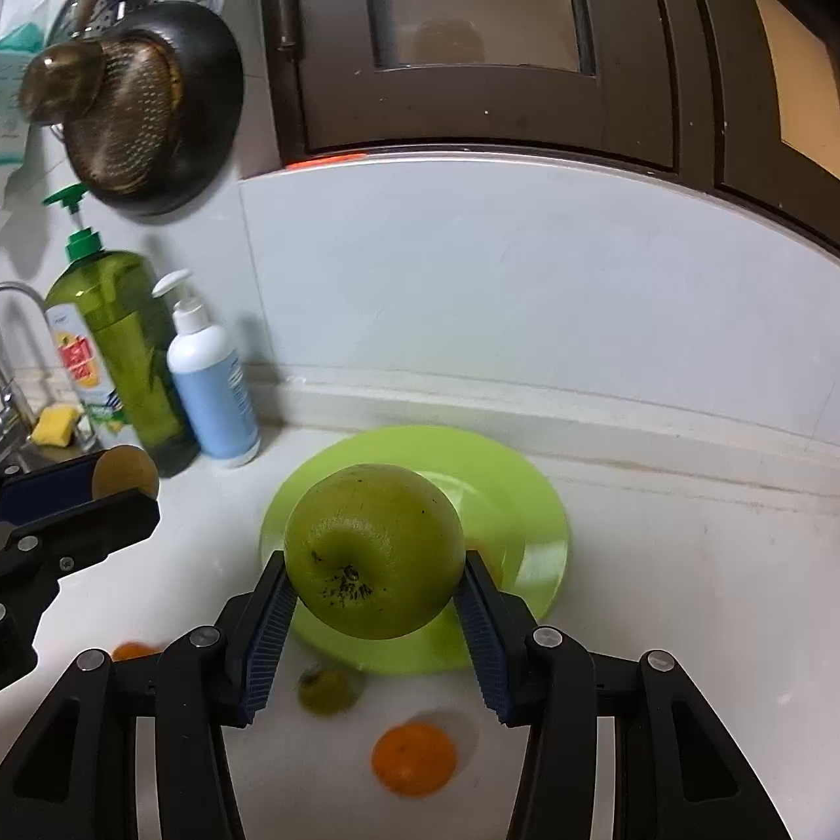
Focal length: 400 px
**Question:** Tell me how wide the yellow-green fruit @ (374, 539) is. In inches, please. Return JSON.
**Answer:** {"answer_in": 1.8}

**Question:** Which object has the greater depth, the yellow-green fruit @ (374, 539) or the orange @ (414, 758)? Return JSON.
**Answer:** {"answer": "orange"}

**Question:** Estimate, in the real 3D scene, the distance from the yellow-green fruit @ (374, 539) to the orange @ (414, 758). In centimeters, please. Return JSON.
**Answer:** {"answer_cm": 13.7}

